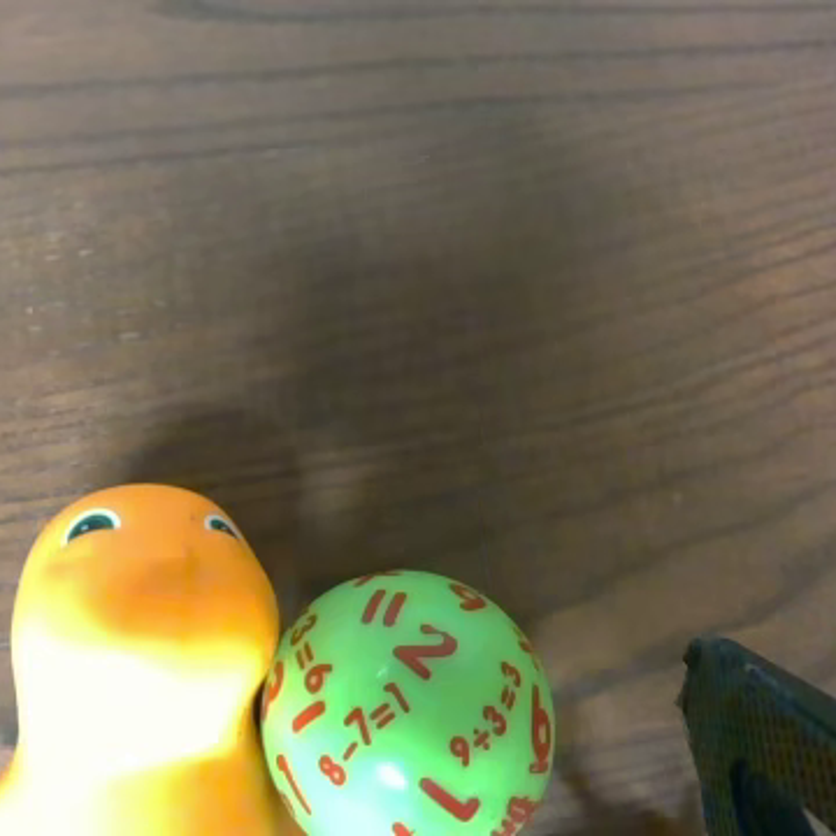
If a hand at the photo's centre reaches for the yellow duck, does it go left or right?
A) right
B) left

B)

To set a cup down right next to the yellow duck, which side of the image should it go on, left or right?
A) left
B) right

A)

